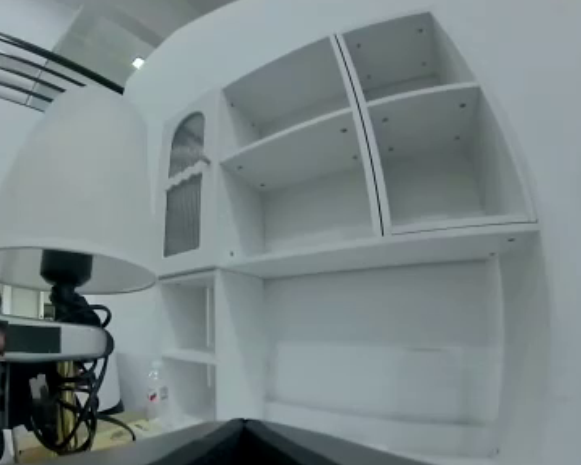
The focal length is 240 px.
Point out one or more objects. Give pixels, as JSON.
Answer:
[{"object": "lamp", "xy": [65, 204]}]

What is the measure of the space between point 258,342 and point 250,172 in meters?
0.555

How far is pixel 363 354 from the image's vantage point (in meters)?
0.648

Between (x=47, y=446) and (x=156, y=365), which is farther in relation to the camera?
(x=156, y=365)

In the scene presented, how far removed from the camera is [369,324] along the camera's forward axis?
2.193 feet

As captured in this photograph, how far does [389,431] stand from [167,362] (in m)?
0.718

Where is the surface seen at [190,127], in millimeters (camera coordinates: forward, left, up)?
(858, 348, 400)

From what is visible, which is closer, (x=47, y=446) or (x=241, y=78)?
(x=47, y=446)

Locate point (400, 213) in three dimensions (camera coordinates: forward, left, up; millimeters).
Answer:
(725, -319, 64)

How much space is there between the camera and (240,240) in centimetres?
75.6

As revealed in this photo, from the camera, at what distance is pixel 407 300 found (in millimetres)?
648

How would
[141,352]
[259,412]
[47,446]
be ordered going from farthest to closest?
[141,352] → [259,412] → [47,446]

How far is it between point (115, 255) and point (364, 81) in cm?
96.4

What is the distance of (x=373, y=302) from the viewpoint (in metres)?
0.684

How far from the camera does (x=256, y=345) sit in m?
0.715

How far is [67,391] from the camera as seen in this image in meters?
0.114

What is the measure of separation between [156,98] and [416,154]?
1856 mm

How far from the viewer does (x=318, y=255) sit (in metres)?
0.565
